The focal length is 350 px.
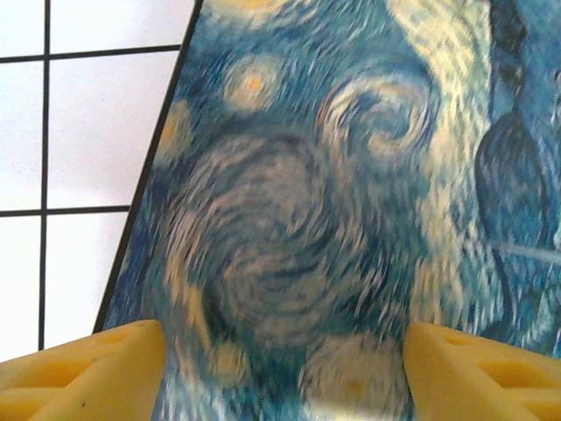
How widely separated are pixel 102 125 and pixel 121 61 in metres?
0.043

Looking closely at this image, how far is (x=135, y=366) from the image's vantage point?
0.078 meters

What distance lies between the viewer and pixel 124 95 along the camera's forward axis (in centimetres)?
21.5

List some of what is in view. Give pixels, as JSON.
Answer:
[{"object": "starry painted lid", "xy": [298, 202]}]

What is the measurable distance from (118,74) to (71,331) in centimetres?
16.0

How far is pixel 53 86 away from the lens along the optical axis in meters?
0.219

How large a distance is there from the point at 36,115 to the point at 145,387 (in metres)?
0.209

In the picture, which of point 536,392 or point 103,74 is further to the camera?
point 103,74

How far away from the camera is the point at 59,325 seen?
0.207 m

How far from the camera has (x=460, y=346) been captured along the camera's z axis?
0.076 meters

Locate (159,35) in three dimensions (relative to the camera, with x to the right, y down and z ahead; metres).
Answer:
(-0.075, -0.112, 0.217)

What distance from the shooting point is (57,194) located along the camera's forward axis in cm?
21.3

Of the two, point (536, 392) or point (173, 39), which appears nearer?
point (536, 392)

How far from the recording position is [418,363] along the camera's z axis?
87 mm

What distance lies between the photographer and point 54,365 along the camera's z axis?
7.0 cm

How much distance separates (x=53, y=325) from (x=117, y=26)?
0.190 metres

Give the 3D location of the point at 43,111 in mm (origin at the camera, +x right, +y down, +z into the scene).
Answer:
(-150, -64, 218)
